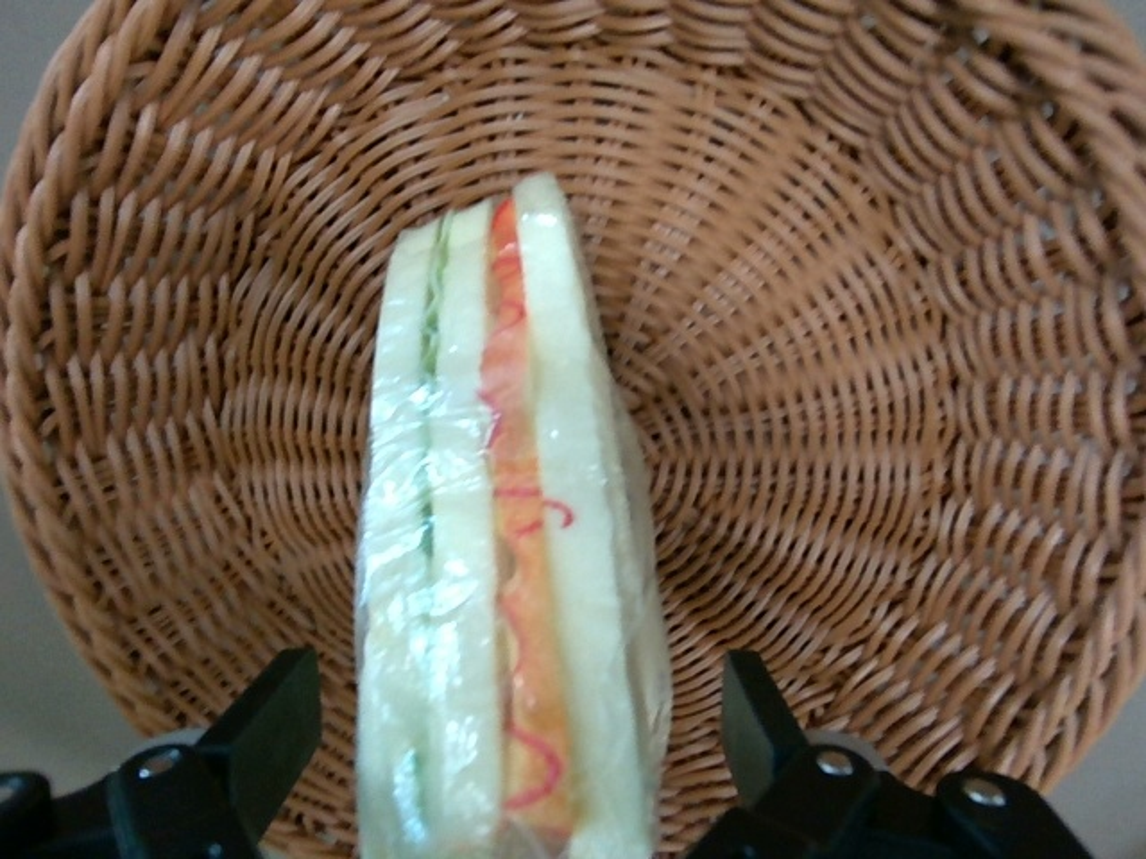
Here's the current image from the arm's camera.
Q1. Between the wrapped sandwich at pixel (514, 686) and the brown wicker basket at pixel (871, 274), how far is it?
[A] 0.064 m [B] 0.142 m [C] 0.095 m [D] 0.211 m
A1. B

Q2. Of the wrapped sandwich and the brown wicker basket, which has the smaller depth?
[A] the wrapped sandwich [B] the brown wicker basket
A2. A

